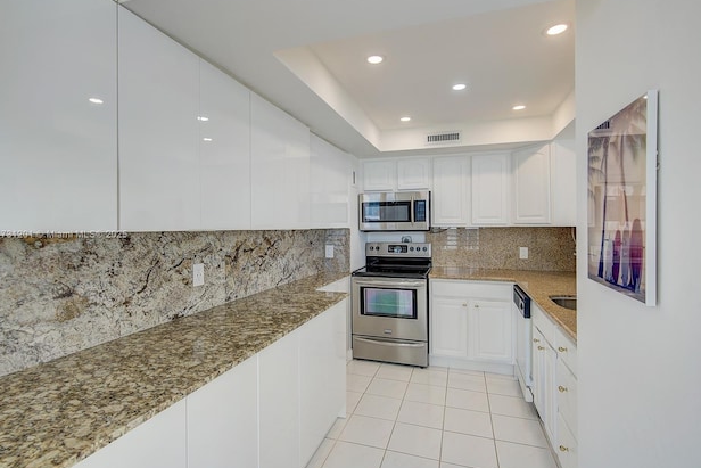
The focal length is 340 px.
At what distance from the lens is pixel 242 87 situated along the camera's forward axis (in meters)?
1.82

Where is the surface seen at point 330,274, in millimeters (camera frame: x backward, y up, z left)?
(-3408, -411, 201)

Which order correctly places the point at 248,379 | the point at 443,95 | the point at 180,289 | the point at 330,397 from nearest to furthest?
1. the point at 248,379
2. the point at 180,289
3. the point at 330,397
4. the point at 443,95

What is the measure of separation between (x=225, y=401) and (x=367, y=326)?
2333mm

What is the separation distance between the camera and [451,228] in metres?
3.90

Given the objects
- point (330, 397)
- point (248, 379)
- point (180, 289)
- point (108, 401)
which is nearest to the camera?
point (108, 401)

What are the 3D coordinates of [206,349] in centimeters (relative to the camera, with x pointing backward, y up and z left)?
(-134, -46, 57)

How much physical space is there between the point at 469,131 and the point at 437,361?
228cm

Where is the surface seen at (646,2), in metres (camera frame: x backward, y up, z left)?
(-0.94, 0.63, -0.81)

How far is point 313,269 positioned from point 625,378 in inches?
104

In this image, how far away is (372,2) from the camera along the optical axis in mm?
1230

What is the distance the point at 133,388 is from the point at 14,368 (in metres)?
0.46

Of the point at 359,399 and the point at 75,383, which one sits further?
the point at 359,399

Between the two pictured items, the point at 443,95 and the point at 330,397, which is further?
the point at 443,95

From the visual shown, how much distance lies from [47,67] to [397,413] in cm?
264

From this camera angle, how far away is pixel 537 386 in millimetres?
2293

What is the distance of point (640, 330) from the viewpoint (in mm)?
963

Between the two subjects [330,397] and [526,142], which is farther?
[526,142]

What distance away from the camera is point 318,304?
2.09 meters

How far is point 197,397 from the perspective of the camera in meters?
1.10

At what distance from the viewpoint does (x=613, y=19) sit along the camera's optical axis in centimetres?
113

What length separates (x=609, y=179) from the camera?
3.63 feet

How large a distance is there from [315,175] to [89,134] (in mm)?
1864
